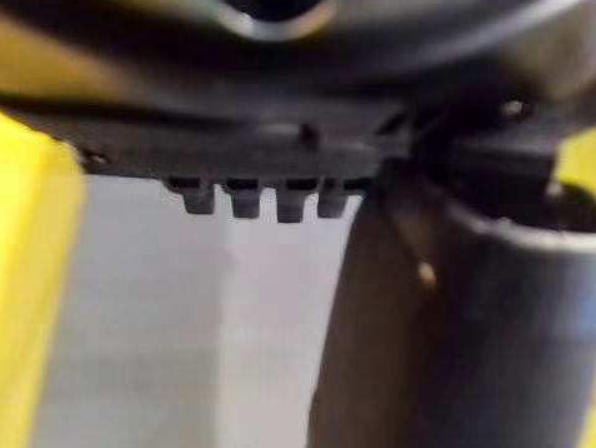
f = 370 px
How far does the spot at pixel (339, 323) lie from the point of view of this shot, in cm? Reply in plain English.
The distance from the camera to the spot at pixel (339, 323) is 6.7 centimeters.
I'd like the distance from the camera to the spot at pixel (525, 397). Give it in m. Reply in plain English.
The range from the camera to the spot at pixel (525, 397) is 0.045 meters.
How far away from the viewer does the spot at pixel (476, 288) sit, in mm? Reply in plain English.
The estimated depth of the spot at pixel (476, 288) from the camera is 47 millimeters.
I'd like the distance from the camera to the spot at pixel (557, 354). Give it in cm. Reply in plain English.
The distance between the lens and the spot at pixel (557, 354) is 4.3 centimeters.
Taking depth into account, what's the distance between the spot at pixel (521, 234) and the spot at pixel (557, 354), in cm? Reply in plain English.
The direct distance between the spot at pixel (521, 234) and the spot at pixel (557, 354) works out to 1.4 centimeters.
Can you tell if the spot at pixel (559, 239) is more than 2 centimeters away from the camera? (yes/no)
yes
